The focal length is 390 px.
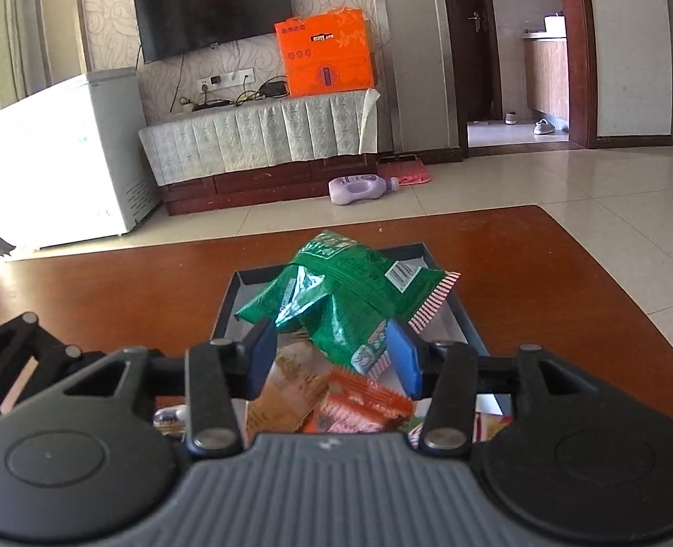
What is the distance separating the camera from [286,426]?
0.18m

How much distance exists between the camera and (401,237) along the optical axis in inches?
17.64

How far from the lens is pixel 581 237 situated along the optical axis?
49.47 inches

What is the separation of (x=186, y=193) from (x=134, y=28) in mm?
1191

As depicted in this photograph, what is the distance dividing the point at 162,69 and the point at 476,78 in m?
2.73

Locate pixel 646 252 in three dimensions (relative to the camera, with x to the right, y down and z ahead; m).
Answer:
(1.124, -0.040, 1.085)

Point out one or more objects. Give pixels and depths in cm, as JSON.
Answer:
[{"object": "green snack bag", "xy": [347, 296], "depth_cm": 24.2}]

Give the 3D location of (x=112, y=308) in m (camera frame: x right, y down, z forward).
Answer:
(-0.257, 0.046, 0.397)

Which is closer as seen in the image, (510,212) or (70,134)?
(510,212)

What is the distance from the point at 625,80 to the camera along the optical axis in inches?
74.67

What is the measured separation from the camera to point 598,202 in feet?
4.87

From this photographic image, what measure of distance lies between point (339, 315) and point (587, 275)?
0.838 ft

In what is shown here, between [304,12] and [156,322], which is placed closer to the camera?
[156,322]

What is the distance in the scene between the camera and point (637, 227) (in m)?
1.24

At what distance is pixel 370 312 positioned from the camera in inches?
9.40

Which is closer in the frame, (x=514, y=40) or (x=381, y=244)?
(x=381, y=244)

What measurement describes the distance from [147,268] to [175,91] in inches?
82.66

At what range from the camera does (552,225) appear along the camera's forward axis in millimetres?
415
